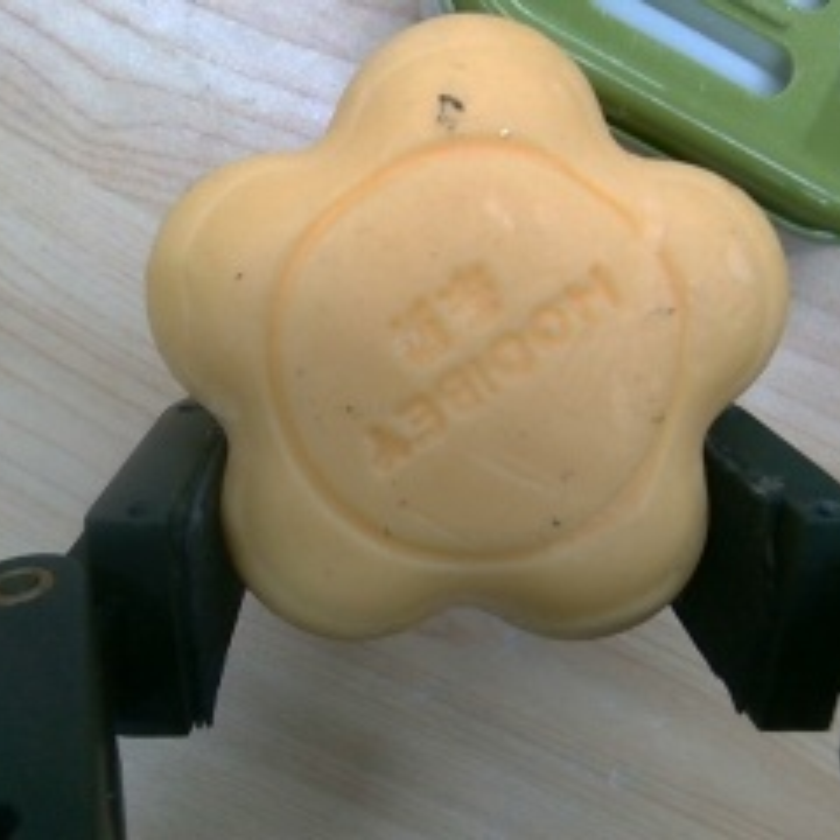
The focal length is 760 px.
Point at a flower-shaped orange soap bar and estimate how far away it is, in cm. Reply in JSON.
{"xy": [470, 299], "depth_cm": 6.8}
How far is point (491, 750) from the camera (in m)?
0.16
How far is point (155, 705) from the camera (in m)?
0.07
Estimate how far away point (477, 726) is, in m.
0.16
